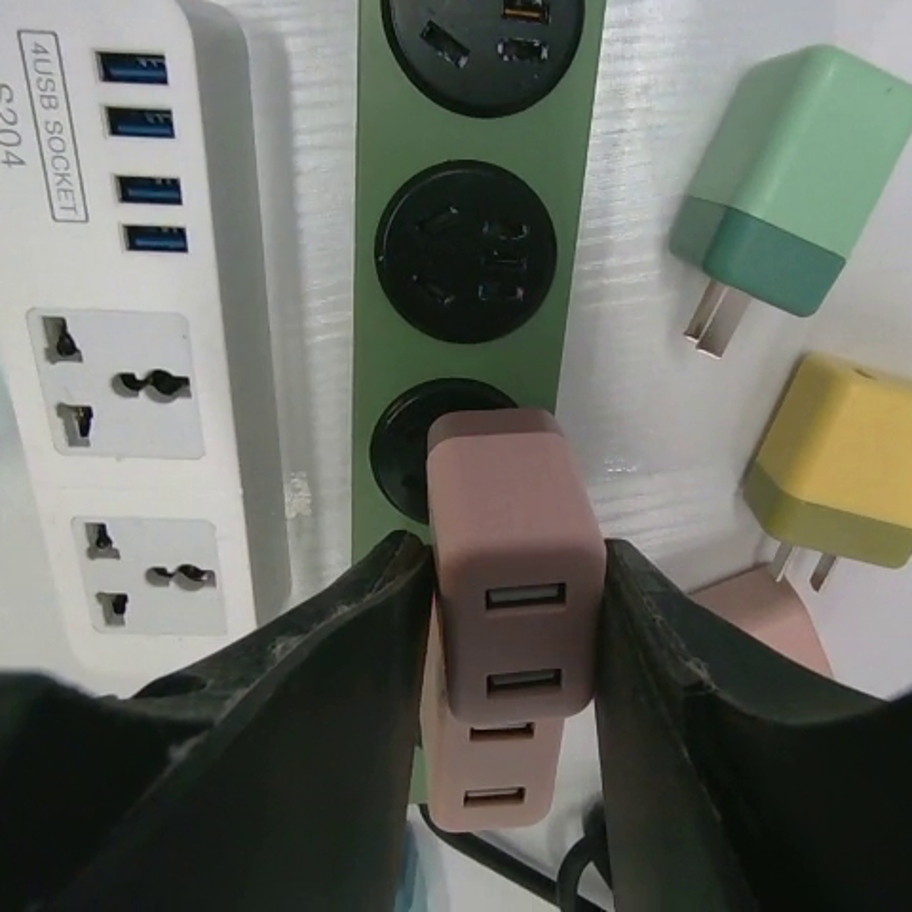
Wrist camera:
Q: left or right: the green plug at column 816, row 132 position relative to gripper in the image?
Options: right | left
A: right
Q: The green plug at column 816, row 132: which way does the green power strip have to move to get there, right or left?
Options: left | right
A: right
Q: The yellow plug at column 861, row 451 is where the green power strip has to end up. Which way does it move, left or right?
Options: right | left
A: right
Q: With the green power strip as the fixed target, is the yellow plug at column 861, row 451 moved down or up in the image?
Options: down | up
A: up
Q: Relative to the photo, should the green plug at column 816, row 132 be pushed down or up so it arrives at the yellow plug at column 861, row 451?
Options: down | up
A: down
